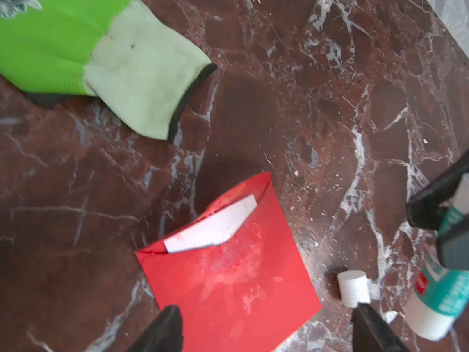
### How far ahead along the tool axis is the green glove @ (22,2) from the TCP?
0.120 meters.

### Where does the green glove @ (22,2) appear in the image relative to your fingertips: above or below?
Above.

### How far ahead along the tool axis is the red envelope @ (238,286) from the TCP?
0.076 meters.

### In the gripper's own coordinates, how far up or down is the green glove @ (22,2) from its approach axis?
0.100 meters up.

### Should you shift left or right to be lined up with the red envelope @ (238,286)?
Left.

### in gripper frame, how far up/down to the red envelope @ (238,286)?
0.074 meters down.

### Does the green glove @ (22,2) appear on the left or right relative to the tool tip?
Left.

